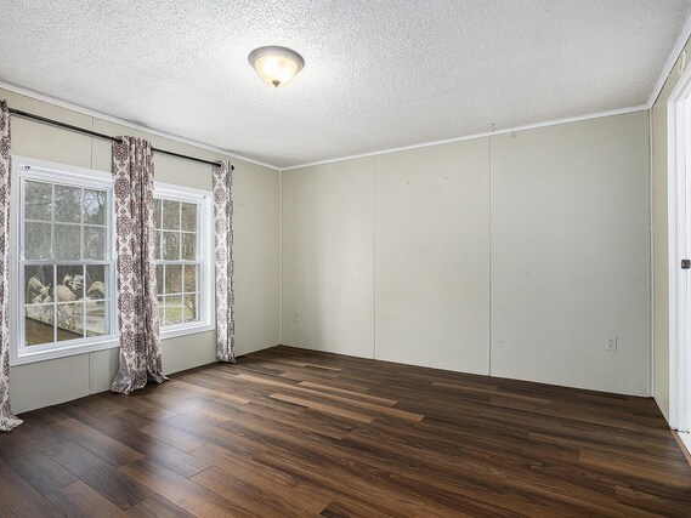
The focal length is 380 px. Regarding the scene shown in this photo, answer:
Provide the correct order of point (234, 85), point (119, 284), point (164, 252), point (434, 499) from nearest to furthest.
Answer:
point (434, 499) < point (234, 85) < point (119, 284) < point (164, 252)

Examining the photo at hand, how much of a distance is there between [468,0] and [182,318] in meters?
4.07

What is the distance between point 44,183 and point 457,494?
12.7 feet

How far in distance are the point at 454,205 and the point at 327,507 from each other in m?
3.28

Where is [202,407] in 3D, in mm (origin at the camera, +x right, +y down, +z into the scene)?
(-1214, 1254, 3213)

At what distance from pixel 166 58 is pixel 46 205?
177 centimetres

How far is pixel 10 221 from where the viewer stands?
9.62ft

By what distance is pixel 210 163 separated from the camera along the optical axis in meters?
4.53

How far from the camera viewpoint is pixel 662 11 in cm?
210

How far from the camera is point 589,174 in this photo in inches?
142

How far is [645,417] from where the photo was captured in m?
2.96

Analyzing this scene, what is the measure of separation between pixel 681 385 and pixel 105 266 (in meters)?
4.83

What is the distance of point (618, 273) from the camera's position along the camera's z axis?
3492mm

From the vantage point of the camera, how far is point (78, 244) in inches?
136

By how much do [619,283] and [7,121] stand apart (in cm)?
523

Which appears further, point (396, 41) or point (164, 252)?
point (164, 252)

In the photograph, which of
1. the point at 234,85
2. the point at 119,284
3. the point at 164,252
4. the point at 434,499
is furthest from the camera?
the point at 164,252

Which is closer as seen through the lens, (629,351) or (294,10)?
(294,10)

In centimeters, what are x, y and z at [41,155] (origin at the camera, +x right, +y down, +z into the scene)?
(-251, -85, 312)

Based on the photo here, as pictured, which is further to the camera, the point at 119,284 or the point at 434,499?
the point at 119,284

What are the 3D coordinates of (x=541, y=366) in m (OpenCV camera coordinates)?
(1.94, 1.07, 3.81)

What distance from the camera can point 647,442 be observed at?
2.57 m

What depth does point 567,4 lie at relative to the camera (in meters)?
2.04
